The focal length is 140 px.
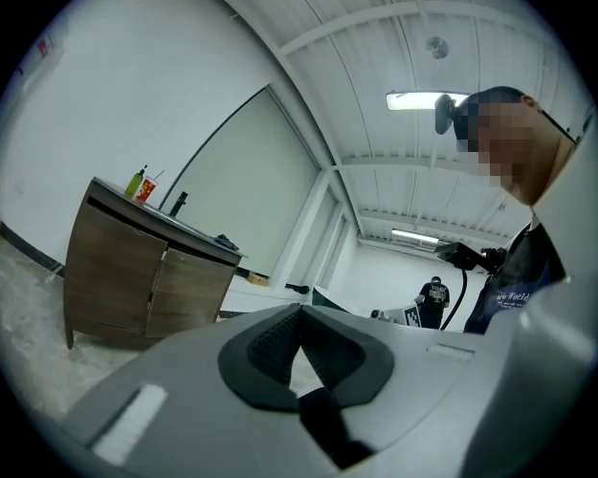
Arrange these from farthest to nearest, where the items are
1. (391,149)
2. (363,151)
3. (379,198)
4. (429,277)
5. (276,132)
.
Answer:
1. (429,277)
2. (379,198)
3. (363,151)
4. (391,149)
5. (276,132)

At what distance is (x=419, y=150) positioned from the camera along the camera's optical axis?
61.92 inches

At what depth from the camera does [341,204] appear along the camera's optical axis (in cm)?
332.3

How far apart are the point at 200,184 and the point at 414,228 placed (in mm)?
4146

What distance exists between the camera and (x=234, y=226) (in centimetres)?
145.8

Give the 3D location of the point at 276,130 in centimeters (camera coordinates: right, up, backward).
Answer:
(-28.6, 141.0, -159.1)

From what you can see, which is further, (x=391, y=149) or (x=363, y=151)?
(x=363, y=151)

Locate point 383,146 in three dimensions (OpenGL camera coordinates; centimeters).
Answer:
(133.2, 145.7, -184.9)

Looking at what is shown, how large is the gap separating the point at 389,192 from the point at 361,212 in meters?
1.097

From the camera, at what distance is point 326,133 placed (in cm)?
184.6

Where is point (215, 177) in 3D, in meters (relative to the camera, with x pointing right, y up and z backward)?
(-0.781, 0.578, -1.179)

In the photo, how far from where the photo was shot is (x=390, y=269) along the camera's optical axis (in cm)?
410.3

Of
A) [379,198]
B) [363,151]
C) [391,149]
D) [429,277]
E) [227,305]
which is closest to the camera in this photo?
[227,305]

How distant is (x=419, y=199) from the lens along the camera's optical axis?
2.444 m

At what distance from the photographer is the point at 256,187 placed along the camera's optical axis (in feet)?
5.159

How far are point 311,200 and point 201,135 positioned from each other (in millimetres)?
1770

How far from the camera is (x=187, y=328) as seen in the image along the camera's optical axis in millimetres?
559

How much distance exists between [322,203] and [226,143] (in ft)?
6.940

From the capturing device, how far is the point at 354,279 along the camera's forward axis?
173.44 inches

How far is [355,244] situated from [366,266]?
2.694ft

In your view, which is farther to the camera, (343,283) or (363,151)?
(343,283)

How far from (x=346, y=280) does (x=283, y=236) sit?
3.287 m

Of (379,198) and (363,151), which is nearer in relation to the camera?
(363,151)
